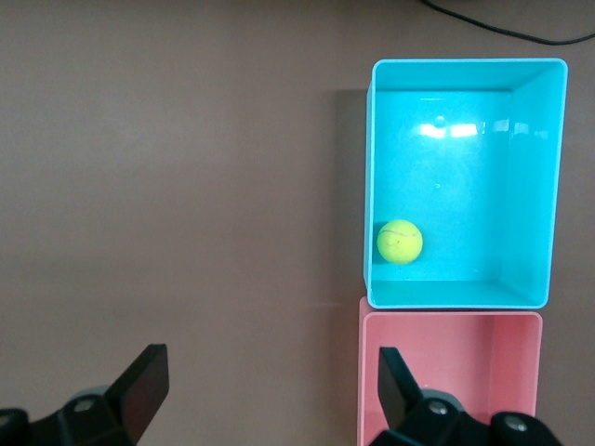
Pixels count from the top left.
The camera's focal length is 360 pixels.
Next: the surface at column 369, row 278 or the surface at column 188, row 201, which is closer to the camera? The surface at column 369, row 278
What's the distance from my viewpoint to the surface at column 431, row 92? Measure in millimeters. Around 542 mm
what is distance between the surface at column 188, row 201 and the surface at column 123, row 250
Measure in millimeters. Around 136 mm
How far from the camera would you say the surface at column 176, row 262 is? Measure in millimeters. Around 580 mm
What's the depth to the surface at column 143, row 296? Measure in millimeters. Around 589 mm
